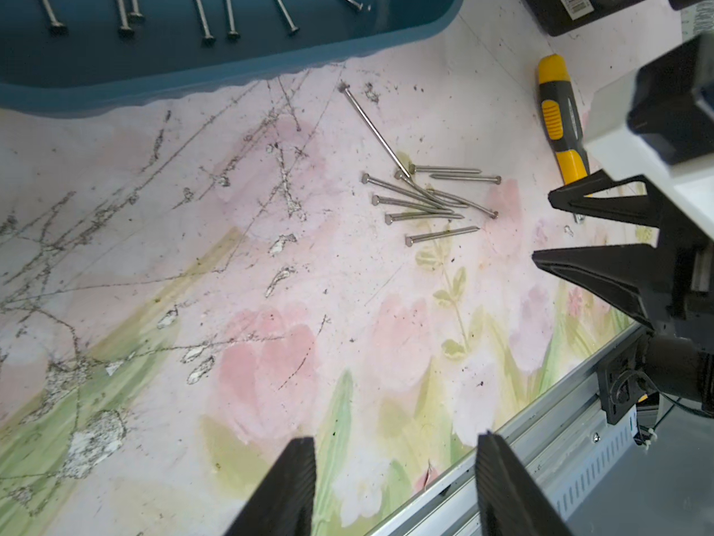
> Does the robot need to move its hand up or down, as its camera sees things, to point at the yellow-and-black utility knife?
To be aimed dead at the yellow-and-black utility knife, I should move in my camera view up.
> How far must the jaws travel forward to reach the level of the yellow-and-black utility knife?
The along-axis distance from the fingertips to the yellow-and-black utility knife works out to 0.301 m.
> How far ahead, along the approach direction, is the nail at pixel (472, 229) from the gripper fingers?
Measured along the approach axis, the fingertips are short of the nail at pixel (472, 229) by 0.216 m.
> Looking down from my wrist, is the nail at pixel (472, 229) off to my left?
no
> What's the horizontal offset of the yellow-and-black utility knife from the tool tip in this view?
For the fingers to line up with the yellow-and-black utility knife, the hand should shift 0.144 m to the right.
